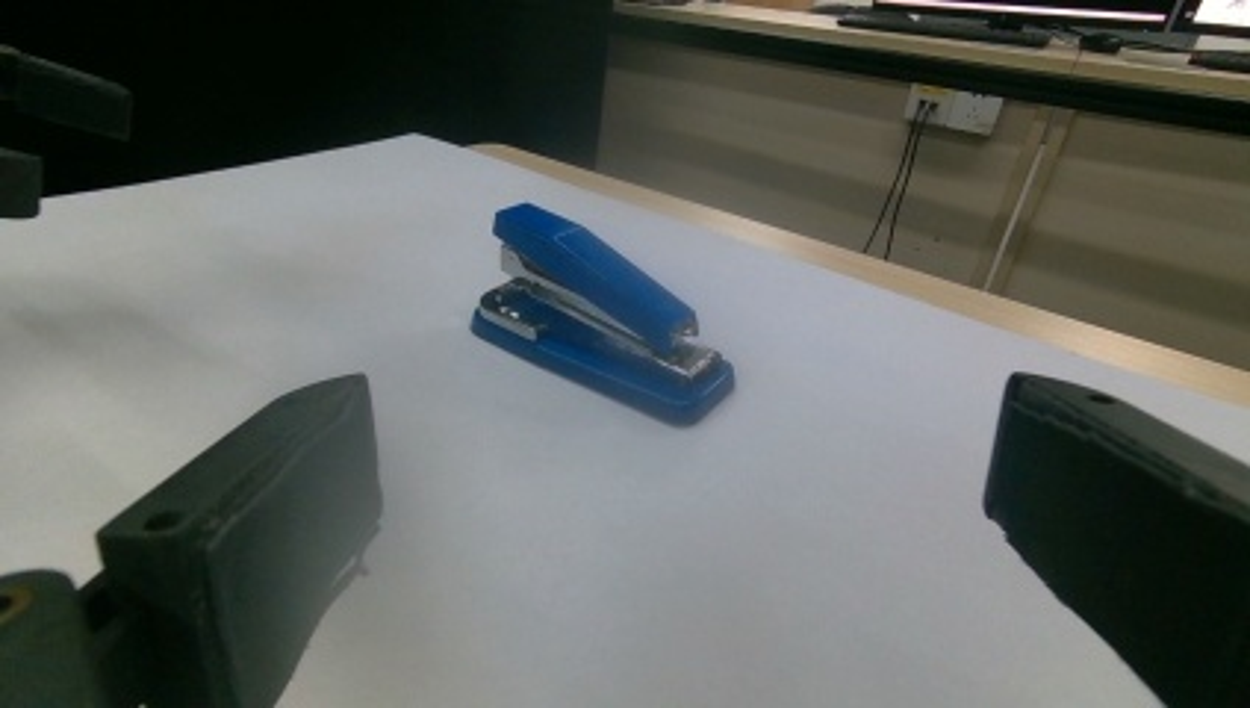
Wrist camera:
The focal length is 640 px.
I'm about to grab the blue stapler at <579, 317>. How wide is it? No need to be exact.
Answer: 2 inches
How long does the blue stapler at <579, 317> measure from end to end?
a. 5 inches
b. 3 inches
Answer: a.
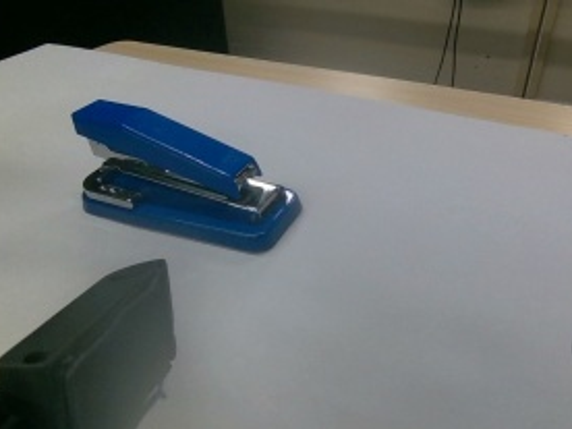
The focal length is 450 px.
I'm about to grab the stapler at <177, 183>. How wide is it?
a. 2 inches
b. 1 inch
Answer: a.
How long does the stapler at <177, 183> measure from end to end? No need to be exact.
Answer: 5 inches
